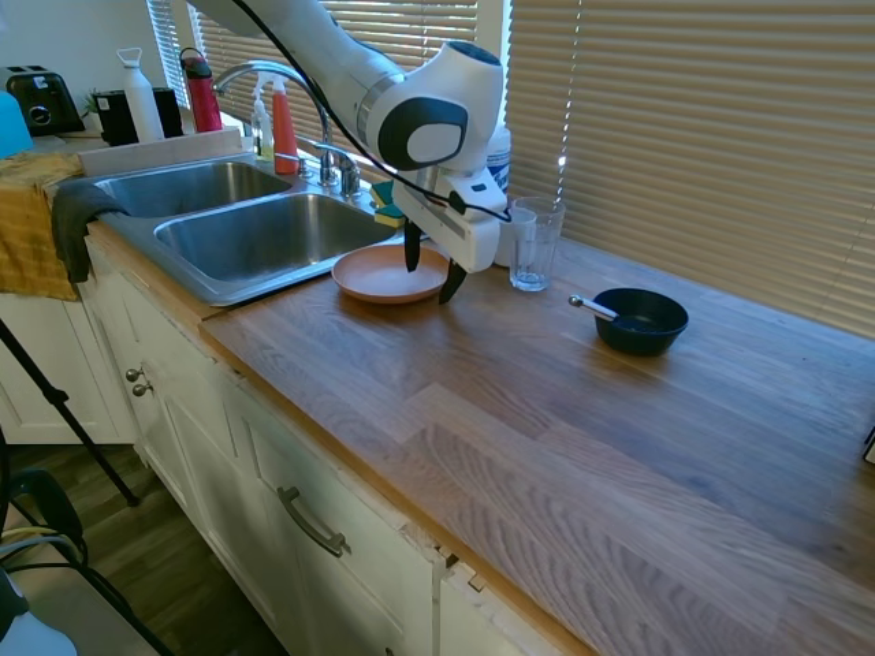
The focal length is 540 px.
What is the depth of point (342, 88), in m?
0.600
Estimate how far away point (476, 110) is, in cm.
60.5
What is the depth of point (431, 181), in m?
0.673
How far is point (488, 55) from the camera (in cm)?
58.3
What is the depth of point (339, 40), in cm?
58.2
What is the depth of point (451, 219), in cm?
70.8
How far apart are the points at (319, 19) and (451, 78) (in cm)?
14.6
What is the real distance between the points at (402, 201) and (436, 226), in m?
0.082
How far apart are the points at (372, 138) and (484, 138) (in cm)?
14.3
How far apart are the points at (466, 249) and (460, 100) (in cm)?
18.4
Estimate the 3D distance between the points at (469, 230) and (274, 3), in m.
0.334
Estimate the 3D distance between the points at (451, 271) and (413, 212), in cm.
10.3
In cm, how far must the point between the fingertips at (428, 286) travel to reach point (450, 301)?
4.9
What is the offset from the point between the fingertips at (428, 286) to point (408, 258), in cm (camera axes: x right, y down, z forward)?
-3.2, -4.2, 0.2
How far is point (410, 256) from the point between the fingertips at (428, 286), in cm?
5.3
